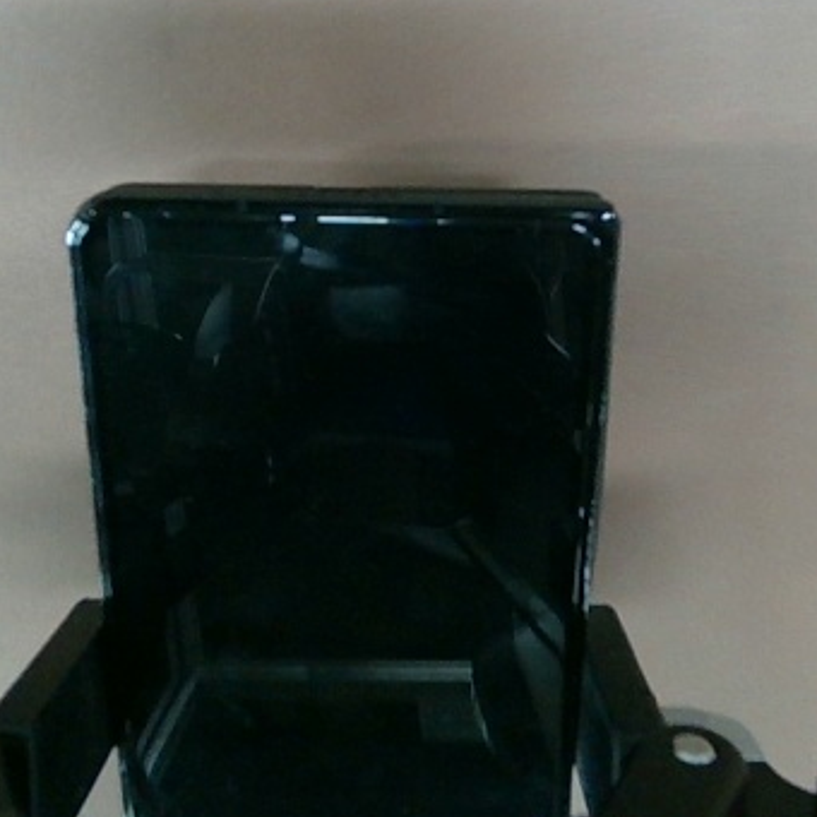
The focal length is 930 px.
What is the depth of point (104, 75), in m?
0.15
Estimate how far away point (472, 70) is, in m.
0.15
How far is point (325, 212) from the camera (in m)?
0.12
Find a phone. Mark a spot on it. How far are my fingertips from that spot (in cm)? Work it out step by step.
Where the fingertips would meet: pixel (345, 638), depth ≈ 16.4 cm
Phone: pixel (344, 385), depth ≈ 12.3 cm
Ahead = object depth - fingertip depth = 12.3 - 16.4 = -4.1 cm
Right of the fingertips ≈ 0.3 cm
Down from the fingertips ≈ -4.9 cm
Distance = sqrt(ahead^2 + right^2 + down^2) = sqrt((-4.1)^2 + 0.3^2 + (-4.9)^2) = 6.4 cm
